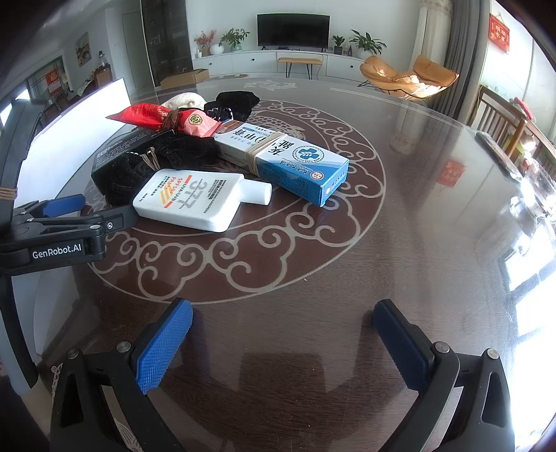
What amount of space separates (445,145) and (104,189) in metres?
0.471

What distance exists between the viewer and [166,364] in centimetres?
6.9

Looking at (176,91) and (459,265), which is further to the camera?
(176,91)

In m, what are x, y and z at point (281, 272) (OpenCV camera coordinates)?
(0.002, 0.028, 0.126)

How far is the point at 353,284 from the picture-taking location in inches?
4.71

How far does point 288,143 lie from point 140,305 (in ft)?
0.534

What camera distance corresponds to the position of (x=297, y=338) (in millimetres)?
101

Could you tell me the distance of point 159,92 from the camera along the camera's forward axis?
0.465 metres

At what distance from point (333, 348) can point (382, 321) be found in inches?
1.15

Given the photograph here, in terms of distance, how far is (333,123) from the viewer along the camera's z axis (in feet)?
0.837

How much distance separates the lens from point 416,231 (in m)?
0.144

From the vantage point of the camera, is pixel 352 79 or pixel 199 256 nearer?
pixel 199 256

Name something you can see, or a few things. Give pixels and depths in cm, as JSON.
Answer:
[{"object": "flat white plastic sunscreen bottle", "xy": [189, 200], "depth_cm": 14.3}]

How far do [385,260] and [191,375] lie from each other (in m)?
0.138

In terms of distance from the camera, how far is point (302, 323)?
0.106 meters

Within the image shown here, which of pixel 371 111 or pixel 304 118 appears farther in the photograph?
pixel 371 111

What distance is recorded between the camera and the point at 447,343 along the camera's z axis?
0.291ft

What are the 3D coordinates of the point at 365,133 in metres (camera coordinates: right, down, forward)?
(0.110, -0.121, 0.241)
